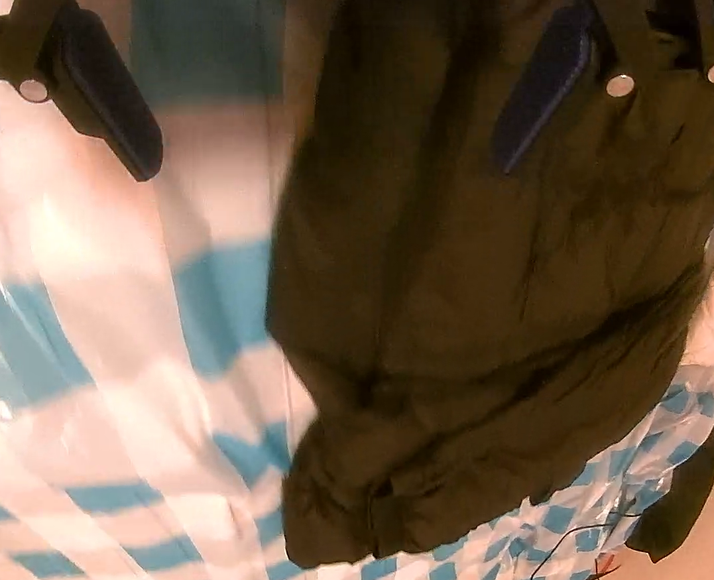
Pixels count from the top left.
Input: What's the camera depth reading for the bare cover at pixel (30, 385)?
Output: The camera is 0.130 m from the bare cover at pixel (30, 385).
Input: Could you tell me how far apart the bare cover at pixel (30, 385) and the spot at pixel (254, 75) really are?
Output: Close to 0.157 m.
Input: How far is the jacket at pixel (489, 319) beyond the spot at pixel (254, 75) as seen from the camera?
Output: The jacket at pixel (489, 319) is 0.081 m farther back.
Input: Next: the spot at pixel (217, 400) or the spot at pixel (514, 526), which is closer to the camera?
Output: The spot at pixel (217, 400) is nearer the lens.
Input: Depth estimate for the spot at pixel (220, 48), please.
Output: Looks like 0.117 m.
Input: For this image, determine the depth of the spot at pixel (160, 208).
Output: Depth: 0.134 m.
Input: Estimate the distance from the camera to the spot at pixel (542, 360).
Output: 0.258 m, roughly.
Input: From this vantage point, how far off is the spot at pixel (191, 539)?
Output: Depth: 0.241 m.
